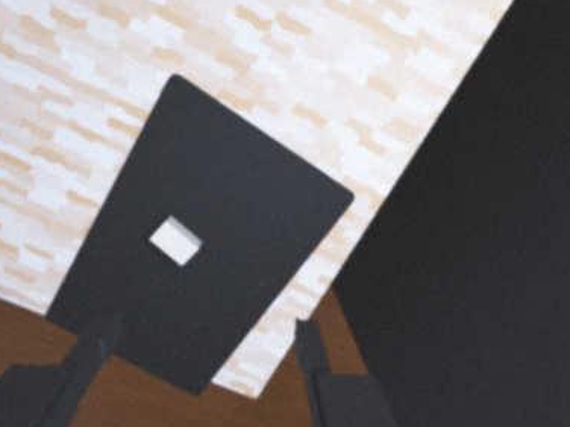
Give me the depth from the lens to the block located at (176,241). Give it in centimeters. 38.0 centimeters.
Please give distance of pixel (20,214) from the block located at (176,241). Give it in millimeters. 217 millimeters.
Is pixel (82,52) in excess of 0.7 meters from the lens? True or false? False.
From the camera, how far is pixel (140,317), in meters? 0.434 meters.
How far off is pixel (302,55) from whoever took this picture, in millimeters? 352 millimeters.
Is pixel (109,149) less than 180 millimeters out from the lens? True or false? False.
